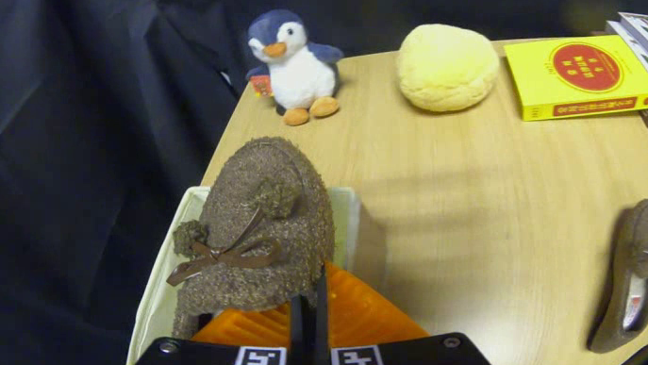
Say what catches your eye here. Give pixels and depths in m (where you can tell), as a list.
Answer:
- yellow round cushion [446,67]: 0.394 m
- yellow book [579,77]
- brown fuzzy shoe [255,220]: 0.138 m
- plush penguin [293,67]: 0.504 m
- open storage box [157,292]: 0.261 m
- wooden table [491,202]: 0.376 m

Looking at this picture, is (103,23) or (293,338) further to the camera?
(103,23)

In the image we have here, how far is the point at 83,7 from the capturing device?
54.1 cm

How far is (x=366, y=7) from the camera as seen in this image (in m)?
0.596

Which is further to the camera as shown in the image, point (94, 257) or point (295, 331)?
point (94, 257)

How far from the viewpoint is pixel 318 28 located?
69.5cm

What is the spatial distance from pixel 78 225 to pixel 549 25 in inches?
48.17

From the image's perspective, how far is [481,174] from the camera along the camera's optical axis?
403 mm

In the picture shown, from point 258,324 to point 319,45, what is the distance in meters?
0.523

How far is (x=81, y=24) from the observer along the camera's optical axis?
1.866 feet

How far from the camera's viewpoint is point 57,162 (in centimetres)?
55.1

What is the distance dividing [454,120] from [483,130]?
54mm

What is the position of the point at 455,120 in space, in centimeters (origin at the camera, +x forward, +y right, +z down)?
(46.4, 21.5, -11.0)

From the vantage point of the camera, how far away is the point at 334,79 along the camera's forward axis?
21.36 inches

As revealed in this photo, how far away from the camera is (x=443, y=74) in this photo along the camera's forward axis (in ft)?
1.307

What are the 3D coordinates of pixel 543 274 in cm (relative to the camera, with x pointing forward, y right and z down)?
(29.4, 26.7, 14.2)

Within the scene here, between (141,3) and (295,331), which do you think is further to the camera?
(141,3)

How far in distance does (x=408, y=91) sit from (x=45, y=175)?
2.691 ft
